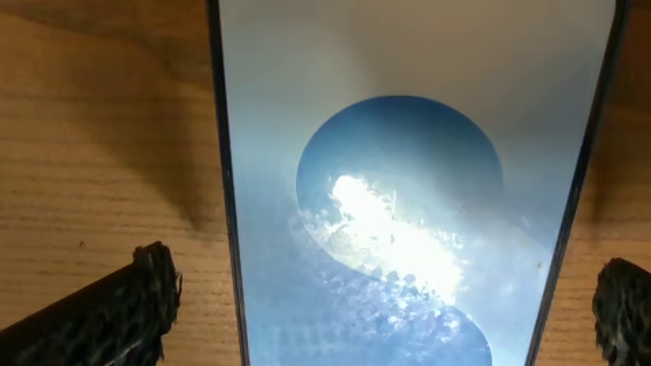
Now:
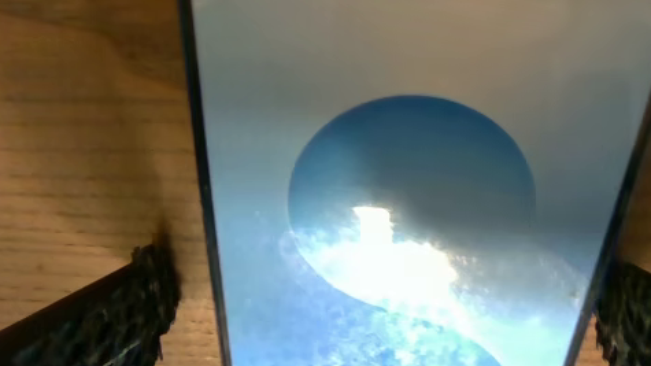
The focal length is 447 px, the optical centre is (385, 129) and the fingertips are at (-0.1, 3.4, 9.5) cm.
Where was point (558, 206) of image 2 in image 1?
[523, 189]
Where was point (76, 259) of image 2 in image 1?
[113, 237]
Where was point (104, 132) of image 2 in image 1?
[141, 127]
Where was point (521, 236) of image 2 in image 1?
[493, 214]
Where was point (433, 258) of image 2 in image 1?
[419, 234]
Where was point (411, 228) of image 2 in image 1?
[401, 208]
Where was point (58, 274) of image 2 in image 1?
[96, 250]
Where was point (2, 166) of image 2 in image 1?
[54, 156]
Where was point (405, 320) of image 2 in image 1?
[395, 289]
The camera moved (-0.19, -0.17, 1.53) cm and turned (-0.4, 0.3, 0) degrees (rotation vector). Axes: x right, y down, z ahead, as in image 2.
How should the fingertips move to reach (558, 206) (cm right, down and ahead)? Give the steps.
Same point in image 1: (523, 189)
Lens distortion: small
Without the rotation = (523, 189) rotated by (0.4, -0.3, 0) degrees = (520, 186)
Disparity in x = 520 - 558 = -38 px
Pixels from centre = 520 - 385 = 135 px
Depth = (focal length * move right - pixels from centre * move ahead) / disparity = (447 * (-0.19) - 135 * 1.53) / (-38) = (-84.93 - 206.55) / (-38) = -291.48 / (-38) = 7.7 cm
Right of the camera = (x - centre x) * depth / focal length = (558 - 385) * 7.7 / 447 = 3.0 cm
Down from the camera = (y - centre y) * depth / focal length = (206 - 129) * 7.7 / 447 = 1.3 cm
Offset = (right, down, depth) - fingertips = (3.0, 1.3, 7.7) - (-0.1, 3.4, 9.5) = (3.1, -2.1, -1.8) cm
Between the fingers? no
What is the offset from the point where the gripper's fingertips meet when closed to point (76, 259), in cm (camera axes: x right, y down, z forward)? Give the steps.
Same point in image 1: (113, 237)
Lens distortion: small
Without the rotation = (113, 237) rotated by (0.4, -0.3, 0) degrees = (110, 234)
Disparity in x = 110 - 76 = 34 px
Pixels from centre = 110 - 385 = -275 px
Depth = (focal length * move right - pixels from centre * move ahead) / disparity = (447 * (-0.19) - (-275) * 1.53) / 34 = (-84.93 - (-420.75)) / 34 = 335.82 / 34 = 9.9 cm
Right of the camera = (x - centre x) * depth / focal length = (76 - 385) * 9.9 / 447 = -6.8 cm
Down from the camera = (y - centre y) * depth / focal length = (259 - 129) * 9.9 / 447 = 2.9 cm
Offset = (right, down, depth) - fingertips = (-6.8, 2.9, 9.9) - (-0.1, 3.4, 9.5) = (-6.7, -0.5, 0.4) cm
Between the fingers? no
